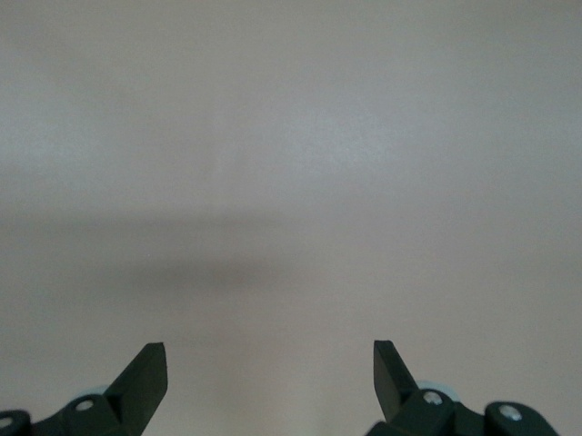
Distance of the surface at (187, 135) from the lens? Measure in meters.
0.583 m
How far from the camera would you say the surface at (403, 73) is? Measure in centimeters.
57.1 cm
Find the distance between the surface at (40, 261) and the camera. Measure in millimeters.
612 mm
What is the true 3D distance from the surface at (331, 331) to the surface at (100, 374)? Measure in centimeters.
43.5 cm
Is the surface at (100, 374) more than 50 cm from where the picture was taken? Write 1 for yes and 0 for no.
1
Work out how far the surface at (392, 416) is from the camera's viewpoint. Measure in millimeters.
123 mm
